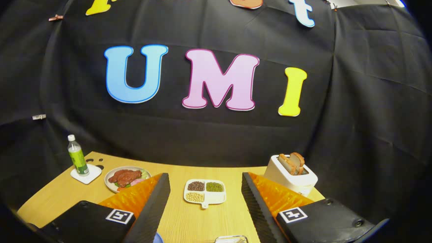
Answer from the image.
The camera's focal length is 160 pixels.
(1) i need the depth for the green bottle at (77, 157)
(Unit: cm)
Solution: Around 48.0 cm.
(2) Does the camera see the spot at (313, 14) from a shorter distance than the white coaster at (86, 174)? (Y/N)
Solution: N.
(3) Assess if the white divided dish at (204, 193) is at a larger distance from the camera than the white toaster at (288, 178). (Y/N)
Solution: Y.
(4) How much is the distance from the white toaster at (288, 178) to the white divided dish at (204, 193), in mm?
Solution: Around 315 mm.
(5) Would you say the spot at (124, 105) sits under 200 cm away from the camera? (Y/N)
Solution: Y.
